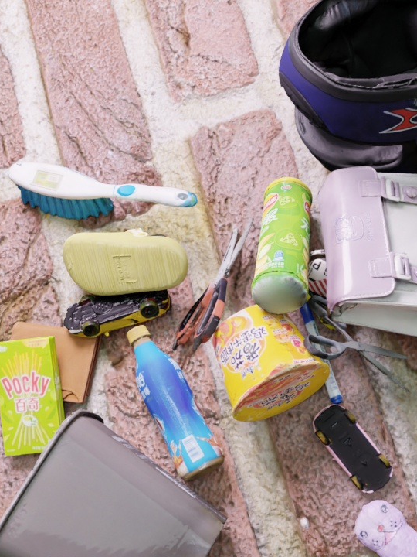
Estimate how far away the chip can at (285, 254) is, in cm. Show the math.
Edges: (285, 177), (280, 314)
Actual size across the view ≈ 18.5 cm
Apparent size = √((285 - 280)² + (314 - 177)²) = 137 px
Focal length ≈ 710 px
Depth = focal length · actual size / apparent size = 710 · 18.5 / 137 = 95.9 cm
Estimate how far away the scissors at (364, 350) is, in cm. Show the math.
Edges: (310, 296), (407, 390)
Actual size across the view ≈ 17.6 cm
Apparent size = √((407 - 310)² + (390 - 296)²) = 135 px
Depth = focal length · actual size / apparent size = 710 · 17.6 / 135 = 92.6 cm
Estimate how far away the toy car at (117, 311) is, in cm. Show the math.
Edges: (64, 317), (167, 311)
Actual size across the view ≈ 14.7 cm
Apparent size = √((167 - 64)² + (317 - 311)²) = 103 px
Depth = focal length · actual size / apparent size = 710 · 14.7 / 103 = 101.3 cm
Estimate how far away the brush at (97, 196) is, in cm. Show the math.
Edges: (8, 170), (194, 206)
Actual size across the view ≈ 27.9 cm
Apparent size = √((194 - 8)² + (206 - 170)²) = 189 px
Depth = focal length · actual size / apparent size = 710 · 27.9 / 189 = 104.8 cm
